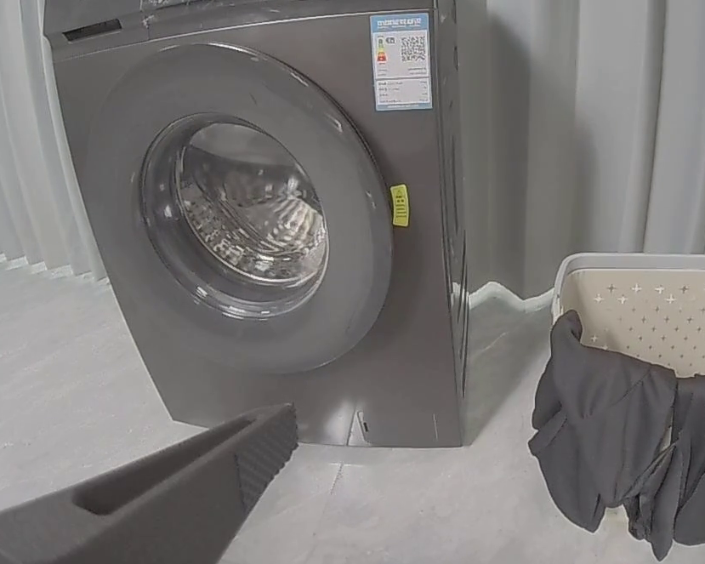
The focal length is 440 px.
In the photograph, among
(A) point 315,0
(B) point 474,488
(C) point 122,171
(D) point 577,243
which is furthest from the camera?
(D) point 577,243

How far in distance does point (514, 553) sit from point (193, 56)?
2.622ft

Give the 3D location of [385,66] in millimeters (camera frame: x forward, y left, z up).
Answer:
(470, -28, 243)

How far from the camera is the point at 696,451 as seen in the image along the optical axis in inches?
15.99

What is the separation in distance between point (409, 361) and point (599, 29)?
80.4 cm

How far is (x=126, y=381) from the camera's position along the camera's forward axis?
1.120 metres

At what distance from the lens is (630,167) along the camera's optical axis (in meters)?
0.839

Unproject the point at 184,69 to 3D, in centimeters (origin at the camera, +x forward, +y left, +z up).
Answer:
(51.0, 21.9, 24.6)

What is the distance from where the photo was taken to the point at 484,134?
3.165 feet

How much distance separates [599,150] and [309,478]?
92.7 centimetres

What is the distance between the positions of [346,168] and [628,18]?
0.726m

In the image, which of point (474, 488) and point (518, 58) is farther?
point (518, 58)

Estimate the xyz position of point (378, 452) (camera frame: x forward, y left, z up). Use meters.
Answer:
(0.828, -0.036, -0.317)

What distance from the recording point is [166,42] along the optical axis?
1.731 feet

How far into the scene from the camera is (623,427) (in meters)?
0.413

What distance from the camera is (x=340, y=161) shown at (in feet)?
1.663

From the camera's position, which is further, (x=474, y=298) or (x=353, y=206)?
(x=474, y=298)

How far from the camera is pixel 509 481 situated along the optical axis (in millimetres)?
708

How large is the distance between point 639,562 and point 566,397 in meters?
0.352

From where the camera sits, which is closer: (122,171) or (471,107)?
(122,171)

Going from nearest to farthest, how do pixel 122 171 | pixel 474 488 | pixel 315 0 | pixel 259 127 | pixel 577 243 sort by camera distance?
pixel 315 0, pixel 259 127, pixel 122 171, pixel 474 488, pixel 577 243

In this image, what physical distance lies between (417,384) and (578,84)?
29.78 inches

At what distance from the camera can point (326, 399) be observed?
777 millimetres
